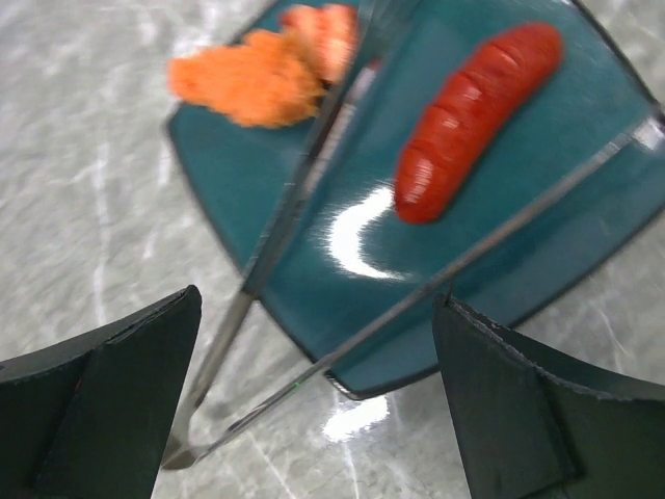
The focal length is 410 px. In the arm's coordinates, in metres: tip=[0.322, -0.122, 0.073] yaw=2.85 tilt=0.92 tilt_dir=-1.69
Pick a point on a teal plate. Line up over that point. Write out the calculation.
Teal plate: at (351, 260)
Going straight down, the gripper lands at: (340, 291)
Offset right in the picture ≈ 0.005 m
Offset up in the picture ≈ 0.015 m
Picture right, in the arm's axes = (cos(yaw), sin(yaw)) = (cos(2.85), sin(2.85)) = (-0.958, 0.287)
Picture up, in the arm's axes = (-sin(yaw), cos(yaw)) = (-0.287, -0.958)
Move = offset right * picture right + offset up * picture up = 0.005 * (-0.958, 0.287) + 0.015 * (-0.287, -0.958) = (-0.009, -0.013) m
Target = tip + move = (0.322, -0.122) + (-0.009, -0.013) = (0.313, -0.135) m
Distance to move = sqrt((-0.009)^2 + (-0.013)^2) = 0.016 m
Lined up to begin with (within 0.02 m)? 0.016 < 0.02, so yes
